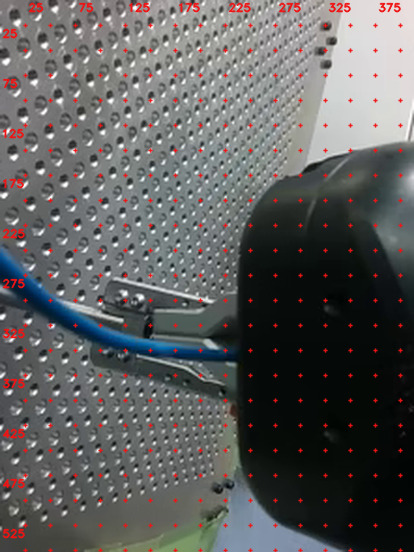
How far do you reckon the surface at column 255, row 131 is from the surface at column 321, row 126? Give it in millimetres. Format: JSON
{"answer_mm": 668}
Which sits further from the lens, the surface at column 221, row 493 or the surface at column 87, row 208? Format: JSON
{"answer": "surface at column 221, row 493"}
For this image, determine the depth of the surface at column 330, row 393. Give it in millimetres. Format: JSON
{"answer_mm": 84}
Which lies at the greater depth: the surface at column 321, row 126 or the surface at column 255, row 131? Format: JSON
{"answer": "surface at column 321, row 126"}
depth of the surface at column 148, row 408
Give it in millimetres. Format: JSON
{"answer_mm": 450}
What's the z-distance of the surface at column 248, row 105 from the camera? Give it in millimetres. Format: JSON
{"answer_mm": 519}
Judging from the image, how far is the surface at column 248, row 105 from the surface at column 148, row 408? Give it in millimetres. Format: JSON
{"answer_mm": 281}
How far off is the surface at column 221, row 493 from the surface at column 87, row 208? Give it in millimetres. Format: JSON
{"answer_mm": 406}
